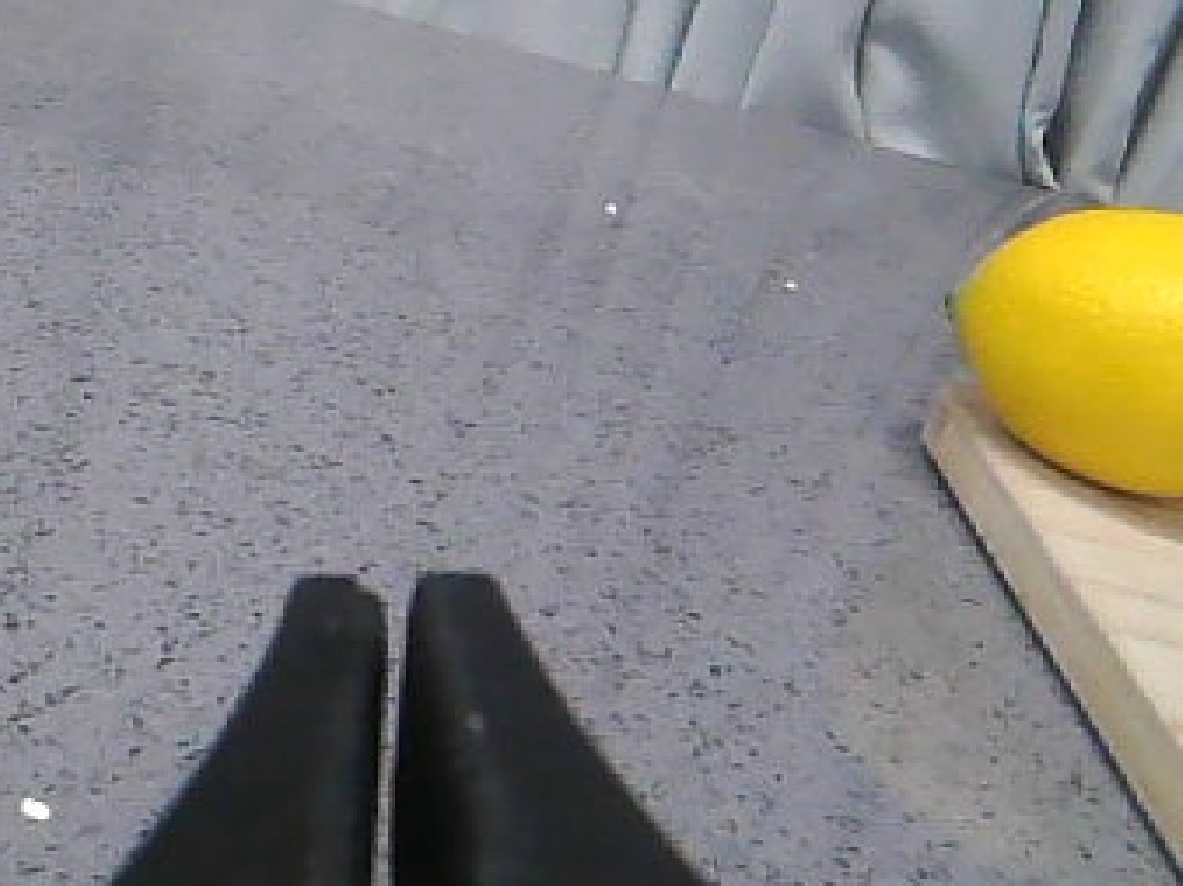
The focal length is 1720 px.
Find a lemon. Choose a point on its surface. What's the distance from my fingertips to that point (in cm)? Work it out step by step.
Where the fingertips would meet: pixel (394, 698), depth ≈ 11.6 cm
Lemon: pixel (1160, 348), depth ≈ 38.2 cm
Ahead = object depth - fingertip depth = 38.2 - 11.6 = 26.6 cm
Right of the fingertips ≈ 16.7 cm
Down from the fingertips ≈ -0.2 cm
Total distance = √(ahead² + right² + down²) = √(26.6² + 16.7² + (-0.2)²) = 31.4 cm
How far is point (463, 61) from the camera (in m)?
0.720
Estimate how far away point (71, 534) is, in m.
0.312
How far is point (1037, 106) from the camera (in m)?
0.769
